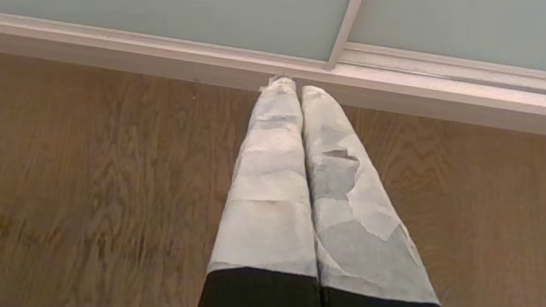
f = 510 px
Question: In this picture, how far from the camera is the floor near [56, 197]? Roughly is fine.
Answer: About 0.72 m.

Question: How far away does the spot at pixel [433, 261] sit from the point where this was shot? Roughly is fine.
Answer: About 0.74 m.

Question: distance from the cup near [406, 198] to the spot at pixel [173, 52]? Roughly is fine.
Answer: I can't tell, because I don't see any cup.

